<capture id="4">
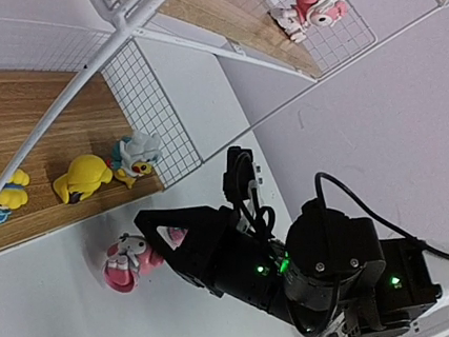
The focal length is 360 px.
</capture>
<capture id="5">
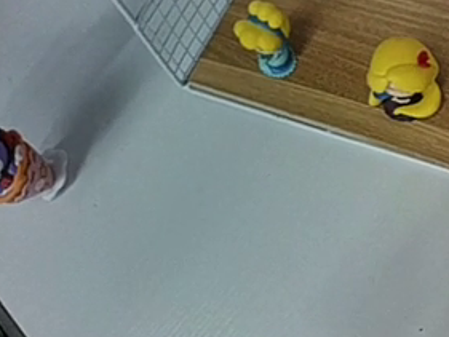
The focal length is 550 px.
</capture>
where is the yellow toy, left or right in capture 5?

Right.

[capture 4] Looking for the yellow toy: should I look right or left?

Left.

